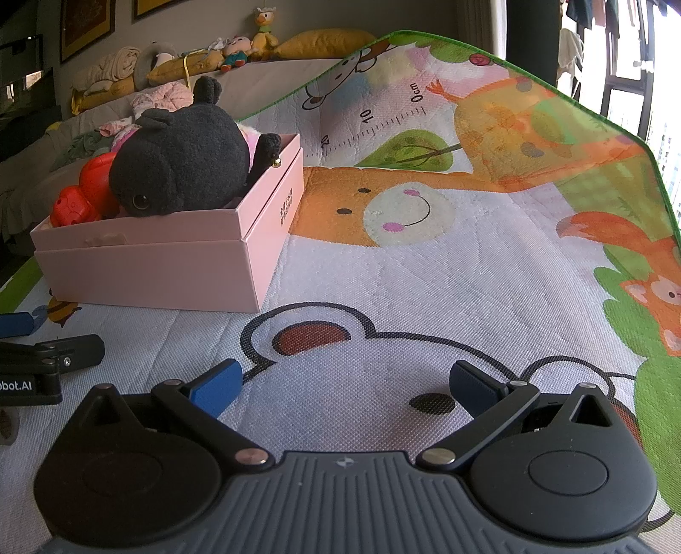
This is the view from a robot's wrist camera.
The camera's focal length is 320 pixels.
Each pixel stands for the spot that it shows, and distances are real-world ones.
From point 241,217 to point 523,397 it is 14 cm.
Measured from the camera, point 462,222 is 29 cm away.
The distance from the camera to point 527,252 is 25 cm.
